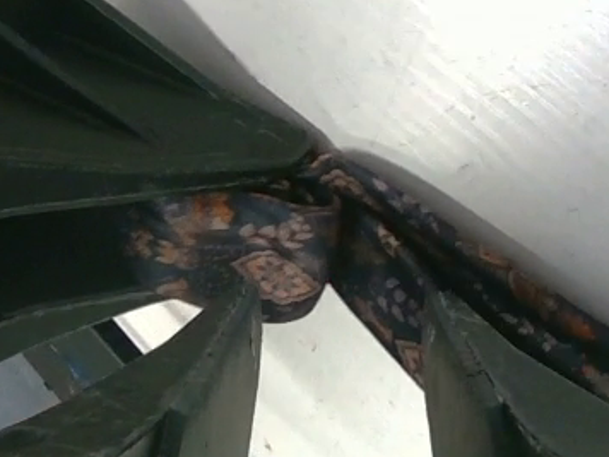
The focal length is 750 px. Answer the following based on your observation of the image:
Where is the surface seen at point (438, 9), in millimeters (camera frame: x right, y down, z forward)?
(25, -41, 137)

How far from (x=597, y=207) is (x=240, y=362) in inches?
2.75

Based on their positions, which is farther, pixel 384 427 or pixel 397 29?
pixel 384 427

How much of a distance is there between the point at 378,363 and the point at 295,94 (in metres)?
0.080

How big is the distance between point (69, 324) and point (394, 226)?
8.7 centimetres

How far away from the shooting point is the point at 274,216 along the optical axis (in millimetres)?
167

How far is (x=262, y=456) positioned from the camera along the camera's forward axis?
0.304 m

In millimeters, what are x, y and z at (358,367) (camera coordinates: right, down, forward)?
(16, 41, 219)

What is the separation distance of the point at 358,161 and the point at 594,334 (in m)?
0.066

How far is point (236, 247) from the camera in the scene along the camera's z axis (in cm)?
17.4

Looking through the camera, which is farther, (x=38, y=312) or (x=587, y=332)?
(x=38, y=312)

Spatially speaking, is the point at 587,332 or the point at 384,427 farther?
the point at 384,427

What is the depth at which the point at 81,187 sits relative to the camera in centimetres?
16.2

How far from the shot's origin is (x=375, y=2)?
0.147 m

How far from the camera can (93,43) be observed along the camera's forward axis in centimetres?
18.7

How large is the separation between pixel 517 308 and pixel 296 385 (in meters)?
0.115

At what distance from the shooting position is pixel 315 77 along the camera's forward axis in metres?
0.171

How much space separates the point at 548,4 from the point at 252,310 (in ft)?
0.244

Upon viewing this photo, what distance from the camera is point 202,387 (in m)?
0.094

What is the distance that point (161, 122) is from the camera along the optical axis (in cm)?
17.4

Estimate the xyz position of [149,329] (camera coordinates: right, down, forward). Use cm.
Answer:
(-6.7, 4.4, 33.1)

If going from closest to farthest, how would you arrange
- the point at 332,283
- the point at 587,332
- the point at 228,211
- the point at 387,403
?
the point at 587,332 < the point at 228,211 < the point at 332,283 < the point at 387,403

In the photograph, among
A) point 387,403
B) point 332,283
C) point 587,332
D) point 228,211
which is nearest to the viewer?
point 587,332
